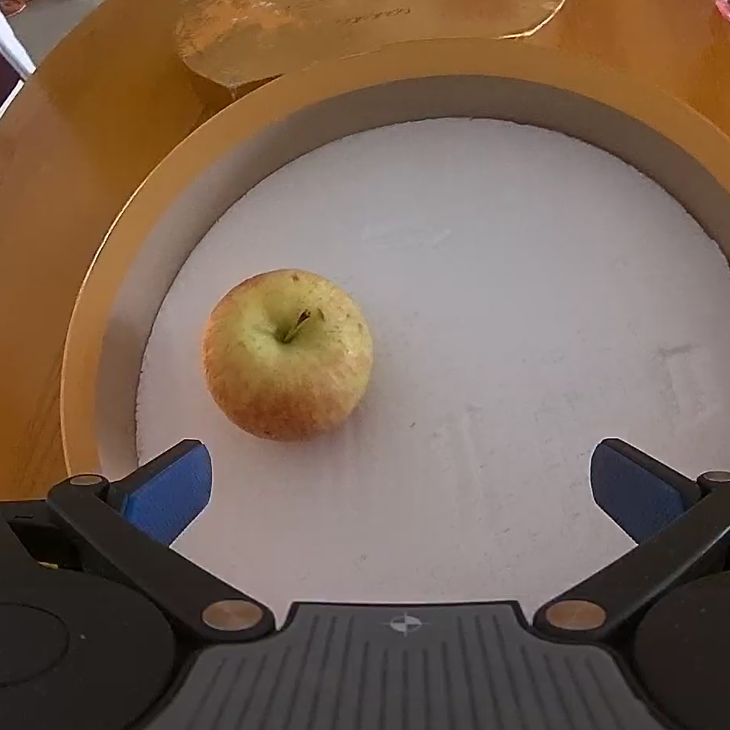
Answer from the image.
is the yellow-red apple over 20 cm wide
Answer in JSON. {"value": false}
Which is the far one, the round golden box or the yellow-red apple? Answer in JSON. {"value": "round golden box"}
